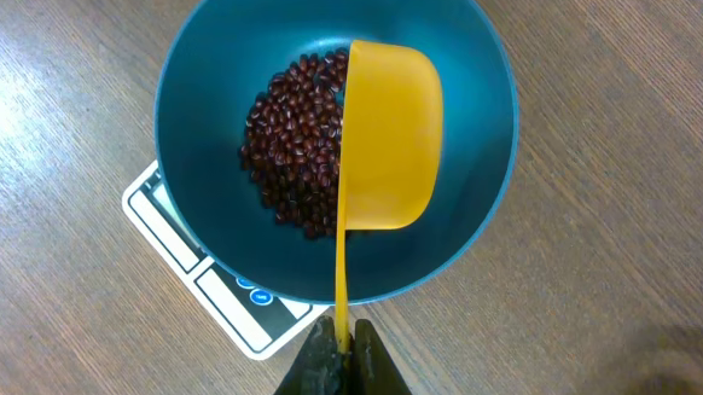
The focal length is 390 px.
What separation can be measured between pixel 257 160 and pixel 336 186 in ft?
0.165

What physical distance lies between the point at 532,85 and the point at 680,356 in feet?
0.713

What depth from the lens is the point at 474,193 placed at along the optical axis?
19.5 cm

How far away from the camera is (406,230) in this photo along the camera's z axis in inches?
9.25

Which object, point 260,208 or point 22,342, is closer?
point 260,208

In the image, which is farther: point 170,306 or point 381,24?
point 170,306

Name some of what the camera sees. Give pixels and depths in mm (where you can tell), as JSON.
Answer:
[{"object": "scoop", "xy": [388, 134]}, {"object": "bowl", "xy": [202, 92], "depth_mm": 203}, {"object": "beans", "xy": [289, 146], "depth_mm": 238}]

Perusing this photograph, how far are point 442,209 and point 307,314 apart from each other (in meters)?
0.116

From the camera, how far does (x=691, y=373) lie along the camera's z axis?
274 millimetres

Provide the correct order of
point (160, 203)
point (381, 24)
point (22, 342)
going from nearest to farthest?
point (381, 24) → point (160, 203) → point (22, 342)

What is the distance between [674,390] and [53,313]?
452 millimetres

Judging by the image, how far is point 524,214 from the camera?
27.8 cm

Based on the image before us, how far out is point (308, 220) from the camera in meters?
0.239

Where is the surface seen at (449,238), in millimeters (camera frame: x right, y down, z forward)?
(48, 20, 192)

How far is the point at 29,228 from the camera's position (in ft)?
0.954

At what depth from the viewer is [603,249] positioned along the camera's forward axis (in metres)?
0.276

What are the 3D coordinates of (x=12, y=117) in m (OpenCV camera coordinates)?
(-0.256, -0.060, 0.291)

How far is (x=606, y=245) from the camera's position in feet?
0.906
